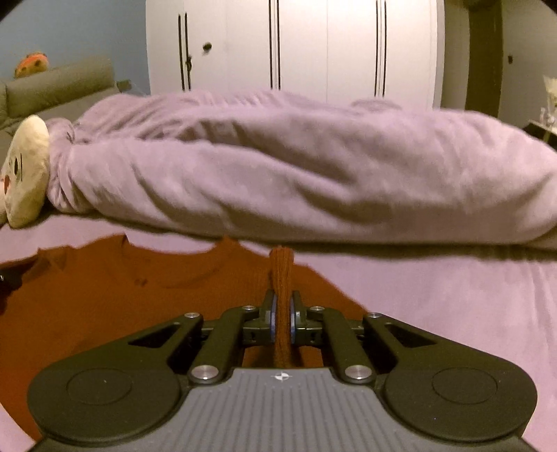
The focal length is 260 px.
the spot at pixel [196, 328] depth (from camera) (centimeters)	8.2
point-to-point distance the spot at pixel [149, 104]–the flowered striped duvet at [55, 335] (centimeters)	Not found
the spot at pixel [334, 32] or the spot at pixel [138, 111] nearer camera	spot at pixel [138, 111]
